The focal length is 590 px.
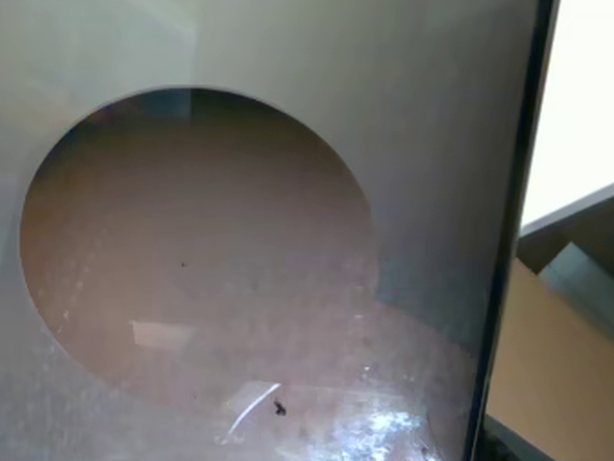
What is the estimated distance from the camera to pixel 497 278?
0.081 meters

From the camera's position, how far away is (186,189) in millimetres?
74

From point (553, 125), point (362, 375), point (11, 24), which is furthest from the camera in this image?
point (553, 125)

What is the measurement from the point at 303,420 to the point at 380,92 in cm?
4.8

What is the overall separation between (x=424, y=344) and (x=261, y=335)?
23 mm

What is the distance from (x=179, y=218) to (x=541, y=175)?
2.750 ft

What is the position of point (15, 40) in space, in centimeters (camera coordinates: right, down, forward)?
(-3.4, -2.2, 6.5)

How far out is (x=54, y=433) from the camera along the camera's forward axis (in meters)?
0.084

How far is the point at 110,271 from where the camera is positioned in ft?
0.251

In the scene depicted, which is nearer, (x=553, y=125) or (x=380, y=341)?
(x=380, y=341)

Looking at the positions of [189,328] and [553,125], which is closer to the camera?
[189,328]

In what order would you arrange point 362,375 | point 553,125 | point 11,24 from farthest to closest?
point 553,125
point 362,375
point 11,24

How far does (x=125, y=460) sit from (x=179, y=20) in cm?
6.5

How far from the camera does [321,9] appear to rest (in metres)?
0.067

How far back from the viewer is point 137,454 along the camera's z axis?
87mm

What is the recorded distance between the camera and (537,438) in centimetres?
94.6

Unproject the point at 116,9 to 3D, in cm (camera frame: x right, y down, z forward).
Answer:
(-2.2, -2.5, 6.5)

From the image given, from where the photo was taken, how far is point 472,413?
0.088m

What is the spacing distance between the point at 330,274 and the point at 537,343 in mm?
990

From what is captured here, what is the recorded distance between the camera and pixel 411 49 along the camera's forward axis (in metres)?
0.070

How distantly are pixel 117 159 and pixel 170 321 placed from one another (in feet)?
0.077

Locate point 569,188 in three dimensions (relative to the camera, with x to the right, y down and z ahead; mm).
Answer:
(339, -55, 812)
